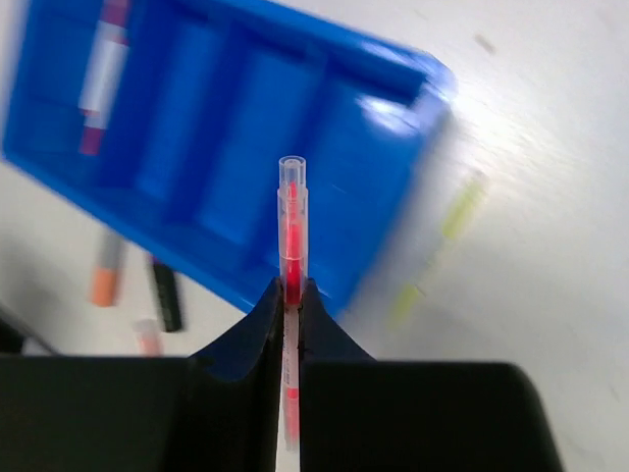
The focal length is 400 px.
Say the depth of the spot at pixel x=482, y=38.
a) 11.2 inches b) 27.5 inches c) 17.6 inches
a) 11.2 inches
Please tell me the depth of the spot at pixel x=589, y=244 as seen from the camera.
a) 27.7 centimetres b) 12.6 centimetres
a) 27.7 centimetres
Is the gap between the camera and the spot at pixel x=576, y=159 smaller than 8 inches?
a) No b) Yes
a) No
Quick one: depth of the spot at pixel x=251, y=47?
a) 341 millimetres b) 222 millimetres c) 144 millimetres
a) 341 millimetres
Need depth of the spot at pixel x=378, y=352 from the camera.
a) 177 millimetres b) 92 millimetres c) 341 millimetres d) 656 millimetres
c) 341 millimetres
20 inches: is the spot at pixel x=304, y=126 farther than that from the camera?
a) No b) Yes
a) No
